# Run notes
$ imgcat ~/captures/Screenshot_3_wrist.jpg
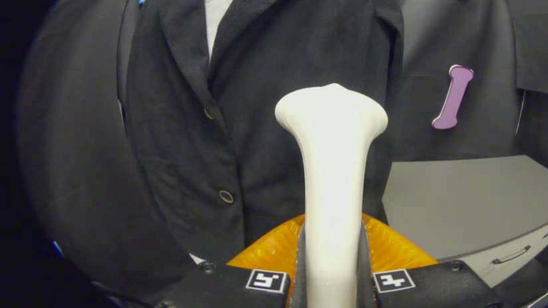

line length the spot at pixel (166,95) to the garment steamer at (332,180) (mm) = 254
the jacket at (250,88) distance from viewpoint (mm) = 227
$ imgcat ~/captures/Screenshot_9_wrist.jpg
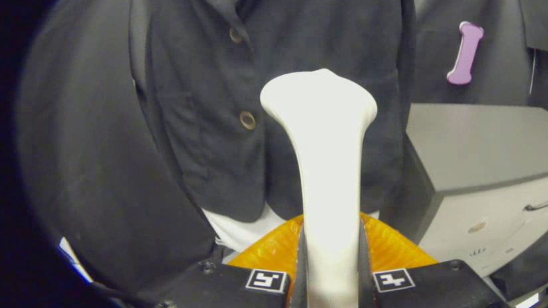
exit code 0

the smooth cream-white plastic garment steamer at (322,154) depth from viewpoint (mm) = 123
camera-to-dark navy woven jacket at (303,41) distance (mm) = 215
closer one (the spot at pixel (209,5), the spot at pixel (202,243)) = spot at pixel (209,5)
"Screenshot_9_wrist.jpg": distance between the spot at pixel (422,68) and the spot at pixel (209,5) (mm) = 722
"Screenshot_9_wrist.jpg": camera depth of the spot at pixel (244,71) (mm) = 245
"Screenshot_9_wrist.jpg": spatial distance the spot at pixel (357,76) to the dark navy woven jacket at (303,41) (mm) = 80
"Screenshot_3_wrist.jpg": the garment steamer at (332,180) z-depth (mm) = 119
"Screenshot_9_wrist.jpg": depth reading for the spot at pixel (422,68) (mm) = 564
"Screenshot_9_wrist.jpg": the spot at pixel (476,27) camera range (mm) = 378
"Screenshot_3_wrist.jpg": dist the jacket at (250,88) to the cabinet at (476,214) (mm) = 398
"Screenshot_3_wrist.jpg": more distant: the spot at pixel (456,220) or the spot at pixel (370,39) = spot at pixel (456,220)
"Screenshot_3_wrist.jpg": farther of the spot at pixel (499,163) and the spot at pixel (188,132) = spot at pixel (499,163)
